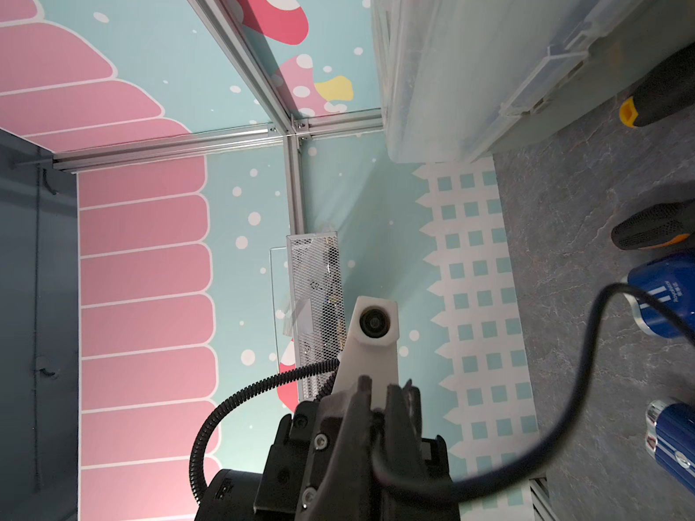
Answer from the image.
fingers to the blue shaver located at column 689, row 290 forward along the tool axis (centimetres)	12
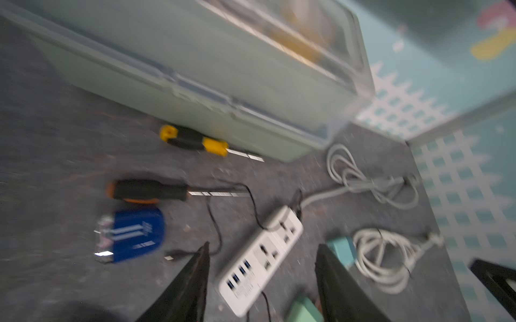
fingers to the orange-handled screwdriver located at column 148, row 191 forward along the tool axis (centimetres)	13
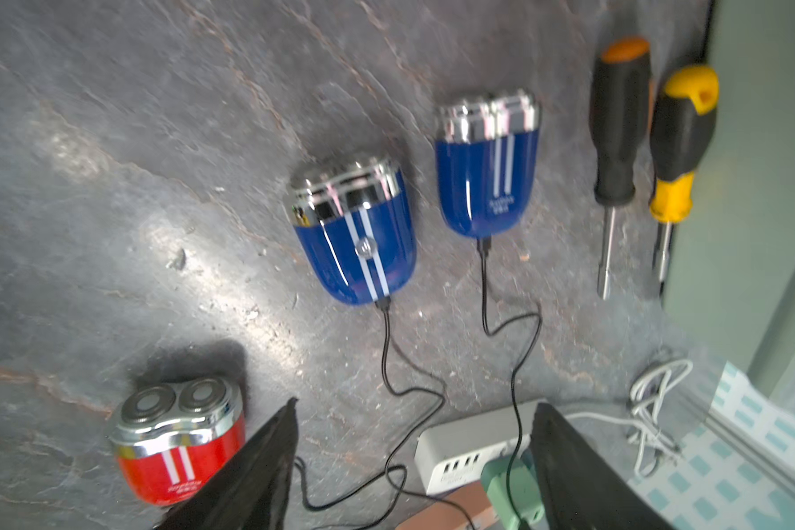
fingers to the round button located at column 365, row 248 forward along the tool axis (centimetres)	7
